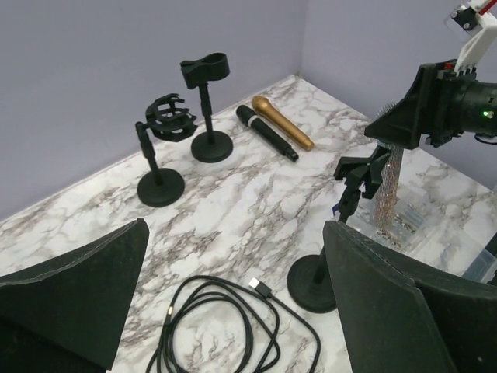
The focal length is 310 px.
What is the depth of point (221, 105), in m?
0.907
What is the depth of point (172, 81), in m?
0.750
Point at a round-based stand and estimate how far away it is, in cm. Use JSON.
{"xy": [154, 194], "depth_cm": 68.9}
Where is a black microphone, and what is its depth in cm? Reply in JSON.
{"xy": [245, 114], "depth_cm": 83.3}
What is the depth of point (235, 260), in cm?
60.2
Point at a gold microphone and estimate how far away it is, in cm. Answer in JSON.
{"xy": [261, 104], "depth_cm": 85.8}
